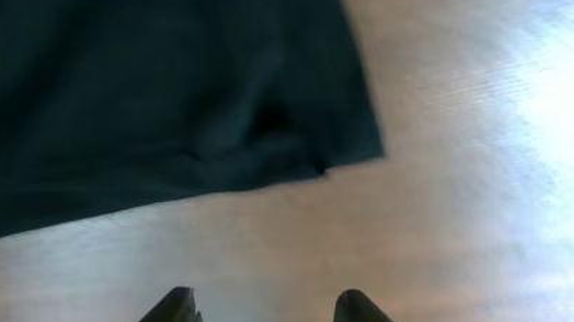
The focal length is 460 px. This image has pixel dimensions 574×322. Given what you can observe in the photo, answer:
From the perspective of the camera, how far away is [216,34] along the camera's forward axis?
19.5 cm

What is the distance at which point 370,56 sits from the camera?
0.662ft

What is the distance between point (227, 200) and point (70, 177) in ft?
0.285

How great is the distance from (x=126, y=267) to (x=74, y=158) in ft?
0.353

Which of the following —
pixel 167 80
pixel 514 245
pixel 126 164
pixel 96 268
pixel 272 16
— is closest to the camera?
pixel 272 16

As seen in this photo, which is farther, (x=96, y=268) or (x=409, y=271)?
(x=96, y=268)

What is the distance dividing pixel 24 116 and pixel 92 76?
4.8 centimetres

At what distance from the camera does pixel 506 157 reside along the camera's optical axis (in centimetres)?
23.2

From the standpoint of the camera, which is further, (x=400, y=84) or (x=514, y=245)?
(x=514, y=245)

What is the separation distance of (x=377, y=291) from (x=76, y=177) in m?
0.200

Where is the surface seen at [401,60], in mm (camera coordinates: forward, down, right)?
(202, -44, 50)

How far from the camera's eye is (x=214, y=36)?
0.195 m

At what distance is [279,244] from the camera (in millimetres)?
287

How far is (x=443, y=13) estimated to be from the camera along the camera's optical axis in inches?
7.38

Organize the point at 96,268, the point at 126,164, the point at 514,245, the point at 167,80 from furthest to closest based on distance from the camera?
the point at 96,268
the point at 514,245
the point at 126,164
the point at 167,80

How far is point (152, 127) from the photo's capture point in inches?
8.81

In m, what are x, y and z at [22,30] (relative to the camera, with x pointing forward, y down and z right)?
(0.200, -0.059, -0.119)

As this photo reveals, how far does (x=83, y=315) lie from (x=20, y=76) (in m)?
0.224

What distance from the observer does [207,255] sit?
0.985 feet

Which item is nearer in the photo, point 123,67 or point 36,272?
point 123,67

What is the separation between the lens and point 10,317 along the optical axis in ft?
1.231

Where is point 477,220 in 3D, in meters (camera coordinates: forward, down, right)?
(0.261, 0.032, 0.105)

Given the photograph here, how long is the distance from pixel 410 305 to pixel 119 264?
0.199 meters
